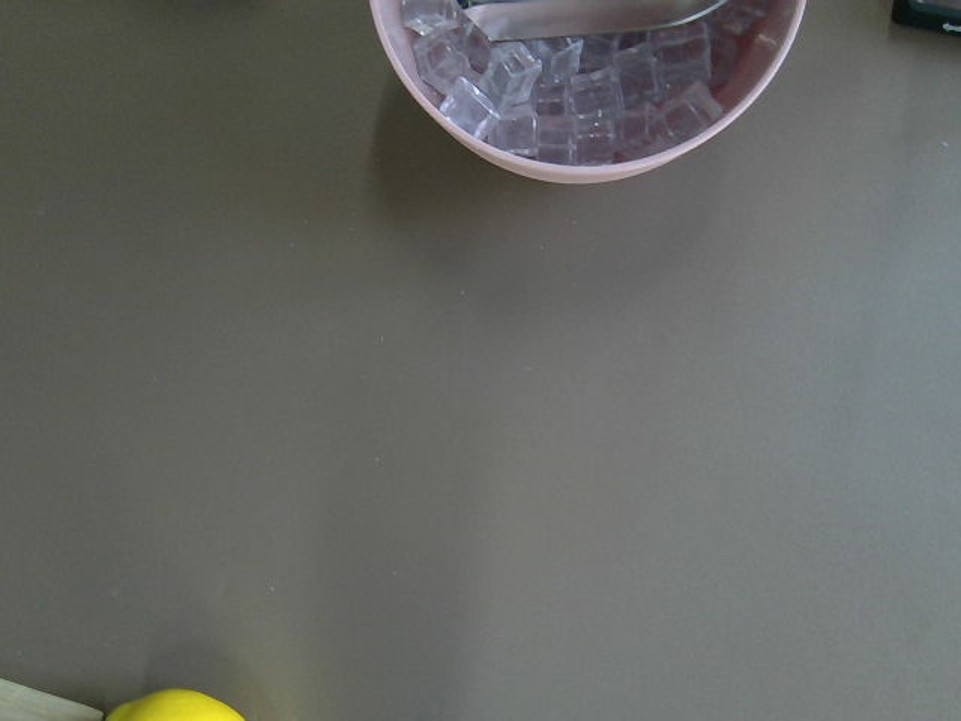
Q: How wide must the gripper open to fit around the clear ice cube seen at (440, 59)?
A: About 1.0 inches
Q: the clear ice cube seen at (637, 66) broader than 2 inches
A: No
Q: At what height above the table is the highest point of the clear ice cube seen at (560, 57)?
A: About 2.4 inches
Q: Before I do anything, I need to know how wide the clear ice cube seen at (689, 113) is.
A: About 1.1 inches
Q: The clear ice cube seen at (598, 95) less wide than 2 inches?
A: Yes
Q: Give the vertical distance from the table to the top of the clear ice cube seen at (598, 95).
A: About 2.1 inches
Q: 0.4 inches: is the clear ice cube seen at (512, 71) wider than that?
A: Yes
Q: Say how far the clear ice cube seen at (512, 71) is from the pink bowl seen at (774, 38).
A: About 4.8 inches
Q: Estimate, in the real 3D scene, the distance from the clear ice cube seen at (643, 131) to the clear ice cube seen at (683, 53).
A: About 1.8 inches
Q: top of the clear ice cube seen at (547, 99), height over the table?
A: About 2.1 inches
